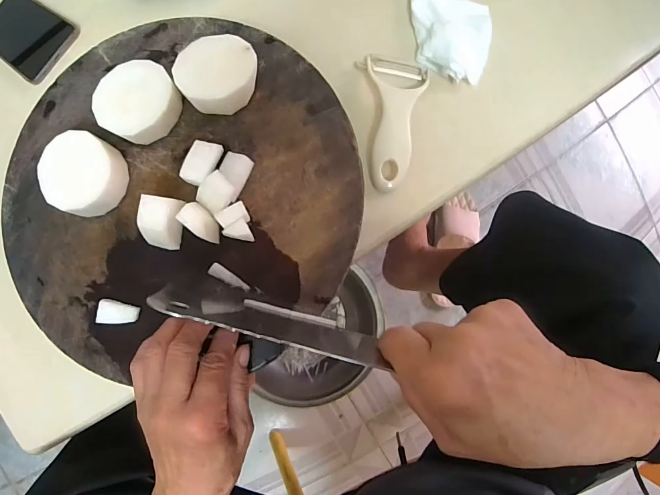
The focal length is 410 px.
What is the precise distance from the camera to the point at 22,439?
310mm

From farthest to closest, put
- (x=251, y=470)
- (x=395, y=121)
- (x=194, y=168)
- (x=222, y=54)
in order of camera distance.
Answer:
(x=251, y=470) > (x=395, y=121) > (x=194, y=168) > (x=222, y=54)

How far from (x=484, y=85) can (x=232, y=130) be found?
0.802 ft

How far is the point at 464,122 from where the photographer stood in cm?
34.9

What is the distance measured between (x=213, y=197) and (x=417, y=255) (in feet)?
1.26

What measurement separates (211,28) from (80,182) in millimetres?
167

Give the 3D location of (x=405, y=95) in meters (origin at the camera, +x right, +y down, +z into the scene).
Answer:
(0.067, -0.130, 0.334)

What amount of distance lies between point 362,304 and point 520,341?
22.53 inches

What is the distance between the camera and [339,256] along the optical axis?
0.977 feet

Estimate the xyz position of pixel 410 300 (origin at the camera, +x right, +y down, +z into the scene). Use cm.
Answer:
(16.6, 10.6, 82.6)

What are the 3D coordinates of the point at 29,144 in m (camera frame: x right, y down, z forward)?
(-0.264, -0.099, 0.290)

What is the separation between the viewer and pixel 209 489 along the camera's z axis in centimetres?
22.9

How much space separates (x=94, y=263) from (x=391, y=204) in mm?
246

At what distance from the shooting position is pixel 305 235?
0.30m

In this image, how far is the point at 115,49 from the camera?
0.30m

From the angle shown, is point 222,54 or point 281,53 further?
point 281,53

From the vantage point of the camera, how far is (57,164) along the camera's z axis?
0.25 metres

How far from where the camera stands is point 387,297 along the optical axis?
80.5cm

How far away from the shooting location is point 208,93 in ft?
0.84

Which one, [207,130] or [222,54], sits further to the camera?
[207,130]

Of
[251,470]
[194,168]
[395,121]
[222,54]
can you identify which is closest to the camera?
[222,54]

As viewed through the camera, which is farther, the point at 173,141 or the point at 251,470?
the point at 251,470

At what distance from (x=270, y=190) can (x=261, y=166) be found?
20 mm
